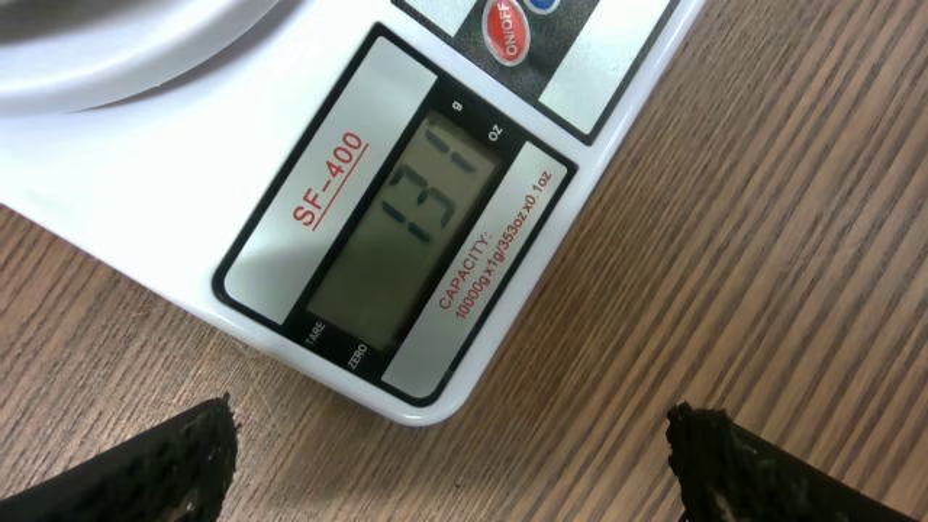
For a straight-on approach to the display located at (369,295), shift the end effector 2.0 cm left and 2.0 cm up.
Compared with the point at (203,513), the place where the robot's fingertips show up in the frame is higher.
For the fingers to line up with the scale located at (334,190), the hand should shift 2.7 cm left.
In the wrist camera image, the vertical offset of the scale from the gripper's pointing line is 4.2 cm up.
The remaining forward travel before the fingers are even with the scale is 2.6 cm.
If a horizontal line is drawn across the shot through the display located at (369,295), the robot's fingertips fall below it.
